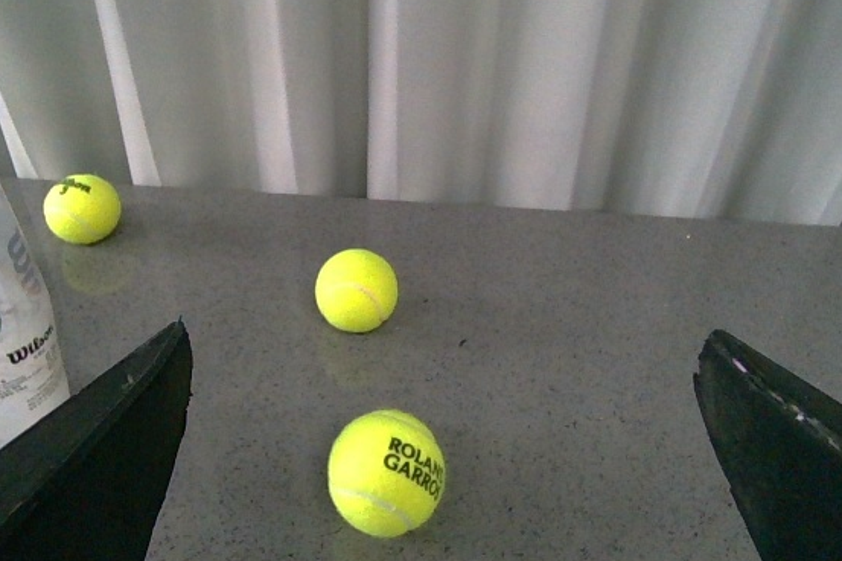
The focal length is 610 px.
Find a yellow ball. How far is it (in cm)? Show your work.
Position in the image: (385, 467)
Edges: (357, 418), (413, 528)
Size in the image = √((413 - 357)² + (528 - 418)²) = 123 px
Real size ≈ 6.5 cm
Depth = focal length × real size / size in the image = 610 × 6.5 / 123 = 32.2 cm
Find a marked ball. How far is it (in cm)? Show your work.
Position in the image: (81, 206)
Edges: (82, 174), (82, 243)
Size in the image = 243 - 174 = 69 px
Real size ≈ 6.7 cm
Depth = focal length × real size / size in the image = 610 × 6.7 / 69 = 59.2 cm
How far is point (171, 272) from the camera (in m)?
0.58
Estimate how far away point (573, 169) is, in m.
0.68
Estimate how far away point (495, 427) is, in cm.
42.6
